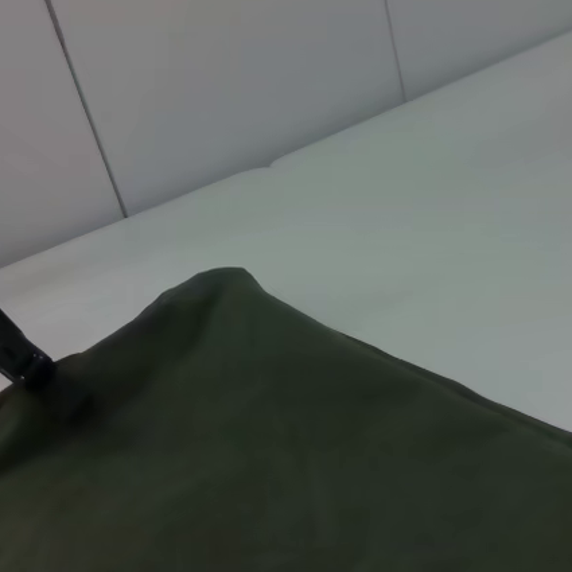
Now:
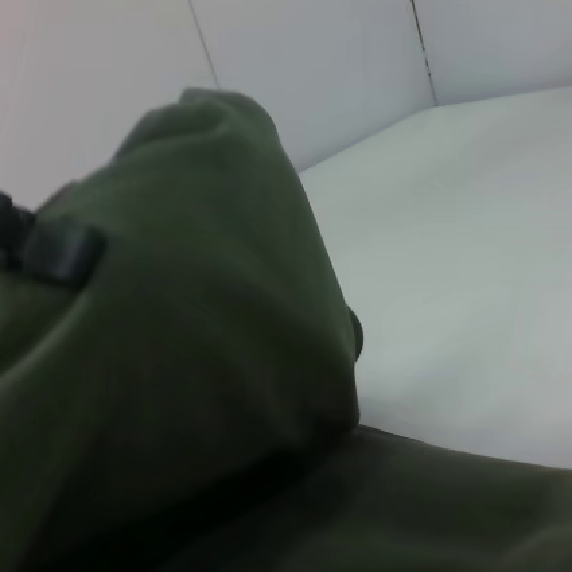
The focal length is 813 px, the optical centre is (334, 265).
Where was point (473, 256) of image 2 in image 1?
out of view
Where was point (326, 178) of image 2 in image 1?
[483, 91]
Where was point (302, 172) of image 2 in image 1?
[457, 82]
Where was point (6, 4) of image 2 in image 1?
out of view
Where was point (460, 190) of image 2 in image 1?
out of view
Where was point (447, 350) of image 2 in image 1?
out of view
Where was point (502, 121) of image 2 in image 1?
out of view
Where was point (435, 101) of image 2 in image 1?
out of view
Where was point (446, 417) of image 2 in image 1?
out of view
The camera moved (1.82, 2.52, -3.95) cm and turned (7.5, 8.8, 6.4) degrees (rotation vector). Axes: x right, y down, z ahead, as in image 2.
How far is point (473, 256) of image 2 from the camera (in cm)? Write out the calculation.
In image 1: out of view, so can't triangulate
Depth ≈ 61.7 cm
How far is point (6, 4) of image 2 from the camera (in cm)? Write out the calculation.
In image 1: out of view, so can't triangulate
Depth ≈ 85.3 cm
